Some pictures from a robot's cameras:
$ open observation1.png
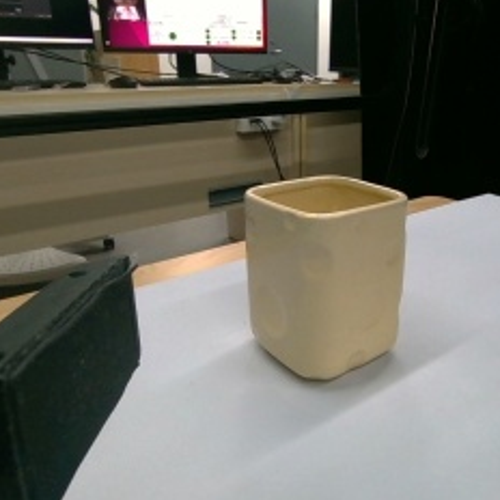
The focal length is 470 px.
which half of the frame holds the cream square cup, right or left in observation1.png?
right

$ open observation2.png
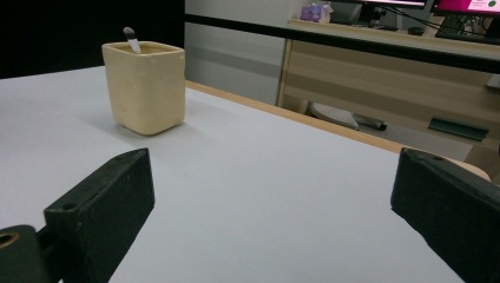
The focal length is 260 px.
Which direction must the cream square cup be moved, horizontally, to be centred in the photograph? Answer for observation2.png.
right

